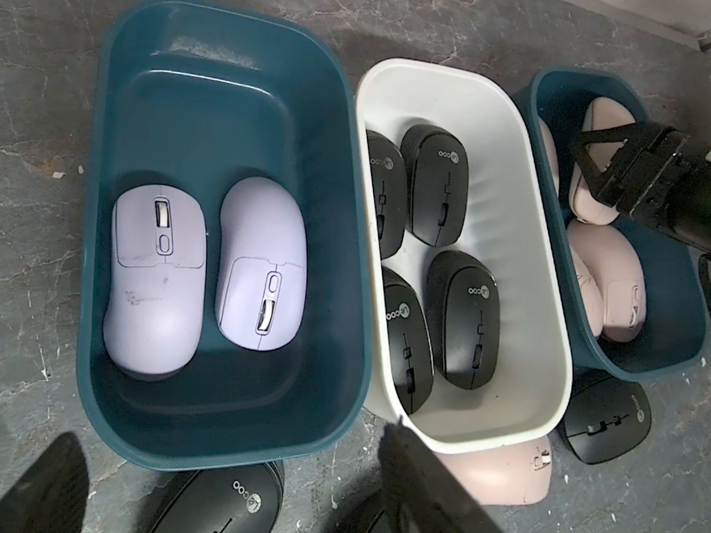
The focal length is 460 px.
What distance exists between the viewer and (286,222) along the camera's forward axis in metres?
0.301

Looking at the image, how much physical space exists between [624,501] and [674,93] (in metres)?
0.470

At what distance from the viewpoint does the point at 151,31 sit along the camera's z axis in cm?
25.6

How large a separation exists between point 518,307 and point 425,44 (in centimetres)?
23.6

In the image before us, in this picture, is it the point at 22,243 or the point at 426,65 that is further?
the point at 426,65

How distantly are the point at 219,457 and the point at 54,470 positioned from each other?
0.168 m

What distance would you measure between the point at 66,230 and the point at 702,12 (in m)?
0.847

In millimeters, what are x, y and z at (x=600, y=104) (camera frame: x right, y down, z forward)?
(216, -143, 480)

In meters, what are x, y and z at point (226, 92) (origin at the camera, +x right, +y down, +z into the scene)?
(-0.094, -0.121, 0.319)

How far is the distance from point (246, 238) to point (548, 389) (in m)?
0.238

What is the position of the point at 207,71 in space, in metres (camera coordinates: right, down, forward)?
(-0.104, -0.131, 0.305)

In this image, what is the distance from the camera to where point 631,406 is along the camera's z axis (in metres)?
0.476

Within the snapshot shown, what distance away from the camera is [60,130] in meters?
0.255

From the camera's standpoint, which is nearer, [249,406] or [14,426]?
[14,426]

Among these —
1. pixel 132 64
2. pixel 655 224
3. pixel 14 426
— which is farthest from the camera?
pixel 655 224

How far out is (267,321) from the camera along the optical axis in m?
0.294

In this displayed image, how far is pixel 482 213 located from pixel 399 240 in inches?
3.60

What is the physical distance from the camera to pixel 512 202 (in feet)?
1.338

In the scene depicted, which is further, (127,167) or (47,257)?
(127,167)

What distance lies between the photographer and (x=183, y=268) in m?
0.257

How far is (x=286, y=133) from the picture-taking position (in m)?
0.343

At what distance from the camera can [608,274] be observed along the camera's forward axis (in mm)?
487

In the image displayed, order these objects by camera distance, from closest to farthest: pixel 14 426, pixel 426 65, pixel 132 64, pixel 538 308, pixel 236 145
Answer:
pixel 14 426 < pixel 132 64 < pixel 236 145 < pixel 426 65 < pixel 538 308
